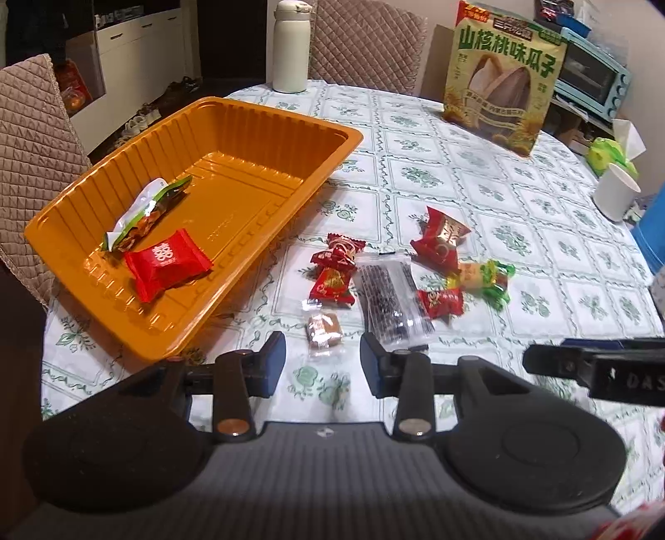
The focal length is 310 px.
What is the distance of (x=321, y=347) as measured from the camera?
0.208m

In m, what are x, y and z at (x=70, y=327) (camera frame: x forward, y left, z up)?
(0.191, 0.214, -0.055)

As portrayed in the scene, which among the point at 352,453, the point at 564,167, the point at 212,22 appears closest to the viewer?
the point at 352,453

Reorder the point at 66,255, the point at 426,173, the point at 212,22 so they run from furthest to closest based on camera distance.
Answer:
the point at 212,22 → the point at 426,173 → the point at 66,255

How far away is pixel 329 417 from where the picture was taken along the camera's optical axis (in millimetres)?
178

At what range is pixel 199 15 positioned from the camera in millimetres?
2088

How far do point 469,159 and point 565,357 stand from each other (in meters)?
0.373

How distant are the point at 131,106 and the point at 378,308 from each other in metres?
2.516

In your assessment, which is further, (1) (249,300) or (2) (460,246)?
(2) (460,246)

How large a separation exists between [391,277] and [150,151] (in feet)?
0.897

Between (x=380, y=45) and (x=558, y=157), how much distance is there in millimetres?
777

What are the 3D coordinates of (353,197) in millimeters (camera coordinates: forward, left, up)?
(320, -31, 69)

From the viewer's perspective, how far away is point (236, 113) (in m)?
0.319

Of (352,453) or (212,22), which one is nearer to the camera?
(352,453)

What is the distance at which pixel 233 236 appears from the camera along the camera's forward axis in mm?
270

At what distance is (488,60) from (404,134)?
21.0 cm

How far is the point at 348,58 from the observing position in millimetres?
984

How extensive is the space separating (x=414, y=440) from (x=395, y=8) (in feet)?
4.114

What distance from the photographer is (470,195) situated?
34.8 centimetres

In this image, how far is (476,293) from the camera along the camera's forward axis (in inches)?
9.91

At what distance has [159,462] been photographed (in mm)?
44

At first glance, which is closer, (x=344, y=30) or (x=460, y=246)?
(x=460, y=246)

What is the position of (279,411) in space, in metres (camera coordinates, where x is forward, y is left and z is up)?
(0.177, 0.028, -0.093)
